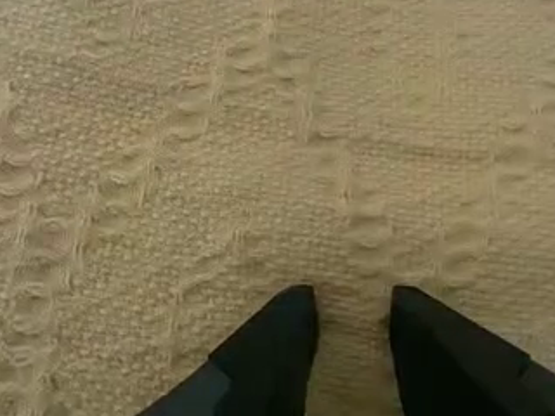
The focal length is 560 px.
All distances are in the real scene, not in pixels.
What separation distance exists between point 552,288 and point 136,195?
0.092 m

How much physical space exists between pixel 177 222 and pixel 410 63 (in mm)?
67

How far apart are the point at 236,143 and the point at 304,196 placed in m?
0.019

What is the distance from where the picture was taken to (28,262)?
0.365 feet

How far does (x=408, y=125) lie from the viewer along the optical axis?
0.424 feet

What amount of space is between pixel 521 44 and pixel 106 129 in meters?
0.103

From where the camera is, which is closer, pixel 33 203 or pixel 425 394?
pixel 425 394

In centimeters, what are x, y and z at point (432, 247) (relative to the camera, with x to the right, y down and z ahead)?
(3.3, 0.8, 12.0)

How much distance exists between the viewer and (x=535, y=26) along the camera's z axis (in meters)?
0.142

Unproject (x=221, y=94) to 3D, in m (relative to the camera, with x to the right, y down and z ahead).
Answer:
(-0.013, -0.026, 0.127)

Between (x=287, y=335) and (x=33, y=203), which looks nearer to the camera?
(x=287, y=335)

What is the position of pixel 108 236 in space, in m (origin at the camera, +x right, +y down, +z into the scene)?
(-0.034, 0.006, 0.115)

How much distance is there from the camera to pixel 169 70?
0.128 meters

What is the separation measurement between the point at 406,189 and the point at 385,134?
14 millimetres

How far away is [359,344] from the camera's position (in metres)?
0.111

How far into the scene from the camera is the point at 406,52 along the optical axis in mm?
135

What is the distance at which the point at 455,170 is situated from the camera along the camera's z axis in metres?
0.127

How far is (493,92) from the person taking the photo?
0.441ft

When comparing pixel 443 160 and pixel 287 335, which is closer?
pixel 287 335

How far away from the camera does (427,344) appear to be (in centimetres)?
8.3
